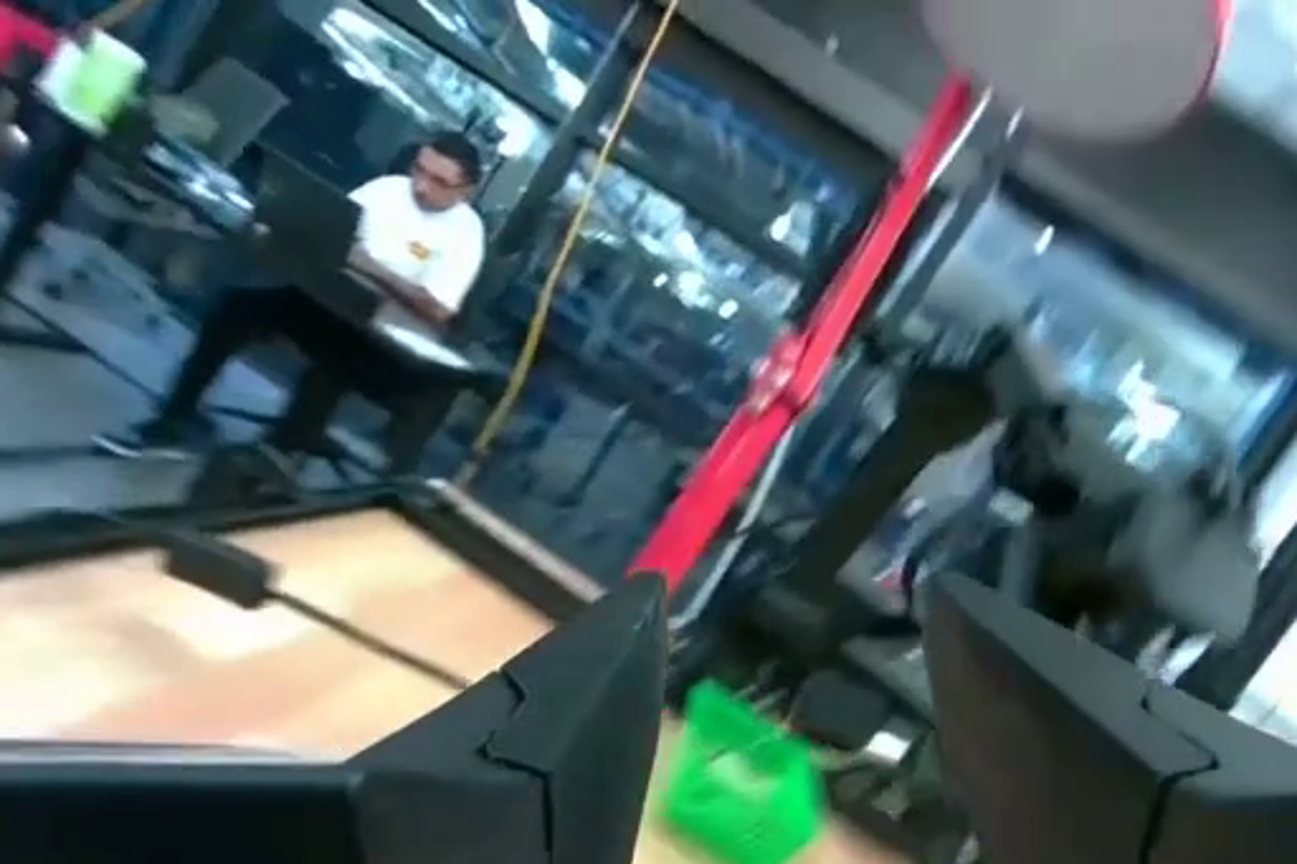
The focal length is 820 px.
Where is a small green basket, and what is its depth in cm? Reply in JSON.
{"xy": [746, 801], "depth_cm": 57.3}
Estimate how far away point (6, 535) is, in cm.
41.8
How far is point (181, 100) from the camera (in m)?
3.116
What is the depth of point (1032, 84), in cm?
35.1
